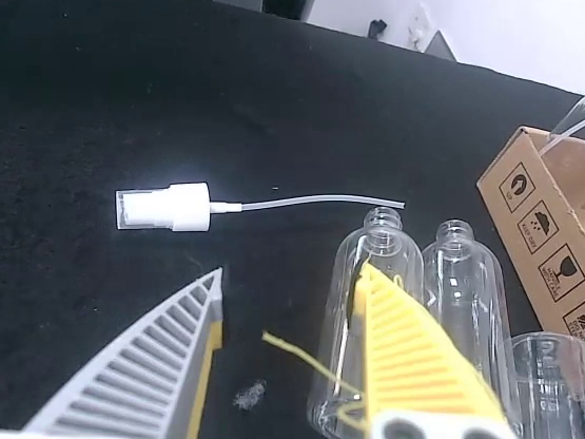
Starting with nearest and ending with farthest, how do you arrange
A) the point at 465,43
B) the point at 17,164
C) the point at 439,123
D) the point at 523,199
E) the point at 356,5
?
the point at 17,164 → the point at 523,199 → the point at 439,123 → the point at 465,43 → the point at 356,5

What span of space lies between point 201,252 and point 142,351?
0.429 feet

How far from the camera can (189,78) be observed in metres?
0.311

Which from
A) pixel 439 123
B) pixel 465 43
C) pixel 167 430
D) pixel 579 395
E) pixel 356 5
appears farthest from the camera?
pixel 356 5

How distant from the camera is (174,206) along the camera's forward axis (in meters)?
0.223

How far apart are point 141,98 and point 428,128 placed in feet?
0.669

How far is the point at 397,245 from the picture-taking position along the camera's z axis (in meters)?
0.214

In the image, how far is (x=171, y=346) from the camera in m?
0.100

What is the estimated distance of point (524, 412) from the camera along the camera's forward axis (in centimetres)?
18.7

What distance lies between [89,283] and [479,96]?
348mm

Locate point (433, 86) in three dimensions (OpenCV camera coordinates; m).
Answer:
(0.117, -0.111, 0.402)

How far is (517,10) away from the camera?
122.5cm

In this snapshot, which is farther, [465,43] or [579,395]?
[465,43]

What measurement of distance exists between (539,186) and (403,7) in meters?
1.776

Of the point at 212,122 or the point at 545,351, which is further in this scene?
the point at 212,122

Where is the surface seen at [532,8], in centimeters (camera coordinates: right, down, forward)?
(57.6, -50.4, 116.2)

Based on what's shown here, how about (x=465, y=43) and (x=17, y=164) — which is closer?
(x=17, y=164)

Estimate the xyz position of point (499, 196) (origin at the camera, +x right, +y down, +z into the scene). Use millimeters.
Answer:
(131, -14, 309)

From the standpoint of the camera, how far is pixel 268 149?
28.9 cm

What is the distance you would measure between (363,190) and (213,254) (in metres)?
0.107

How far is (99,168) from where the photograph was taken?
9.51 inches

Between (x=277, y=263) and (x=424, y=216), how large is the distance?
0.346 feet

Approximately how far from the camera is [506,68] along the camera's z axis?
4.021 feet
